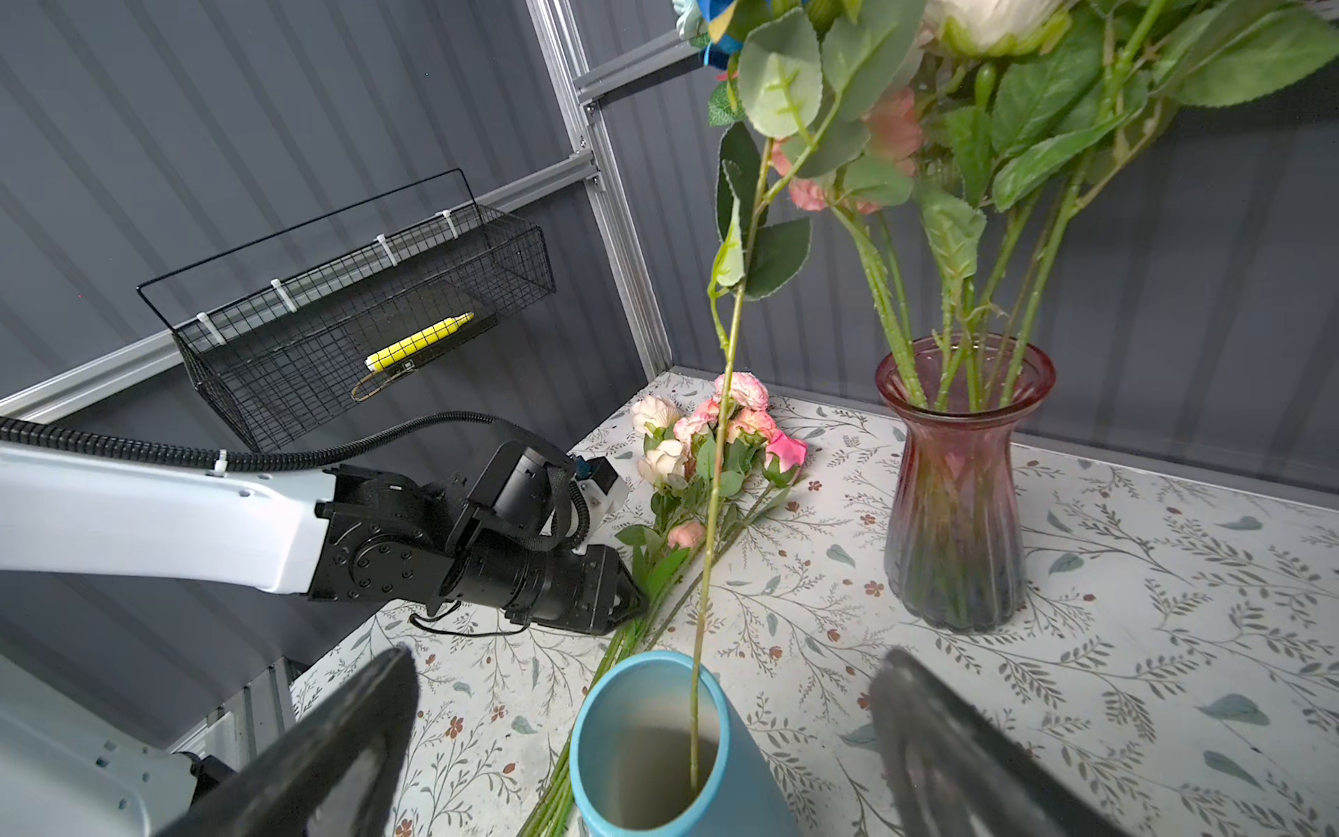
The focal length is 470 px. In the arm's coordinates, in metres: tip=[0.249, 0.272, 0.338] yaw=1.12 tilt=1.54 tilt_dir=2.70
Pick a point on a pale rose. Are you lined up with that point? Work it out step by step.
Pale rose: at (685, 536)
Where the gripper would land, going straight down: below the image
Gap right in the image ≈ -0.044 m
Gap up in the image ≈ 0.342 m
Image right, in the arm's axes = (cos(yaw), sin(yaw)) = (cos(1.12), sin(1.12)) = (0.436, 0.900)
Image up, in the arm's axes = (-sin(yaw), cos(yaw)) = (-0.900, 0.436)
Move = gap right × image right + gap up × image up = -0.044 × (0.436, 0.900) + 0.342 × (-0.900, 0.436) = (-0.327, 0.110) m
Goal = tip + move = (0.249, 0.272) + (-0.327, 0.110) = (-0.078, 0.382) m
Length of the move = √((-0.327)² + 0.110²) = 0.345 m
Lined up (within 0.02 m)? 0.345 ≥ 0.02, so no
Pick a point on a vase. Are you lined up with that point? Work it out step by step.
Vase: at (955, 538)
Where the gripper would land, going straight down: below the image
Gap right in the image ≈ 0.166 m
Gap up in the image ≈ 0.196 m
Image right, in the arm's axes = (cos(yaw), sin(yaw)) = (cos(1.12), sin(1.12)) = (0.436, 0.900)
Image up, in the arm's axes = (-sin(yaw), cos(yaw)) = (-0.900, 0.436)
Move = gap right × image right + gap up × image up = 0.166 × (0.436, 0.900) + 0.196 × (-0.900, 0.436) = (-0.104, 0.235) m
Goal = tip + move = (0.249, 0.272) + (-0.104, 0.235) = (0.145, 0.507) m
Length of the move = √((-0.104)² + 0.235²) = 0.257 m
Lined up (within 0.02 m)? 0.257 ≥ 0.02, so no
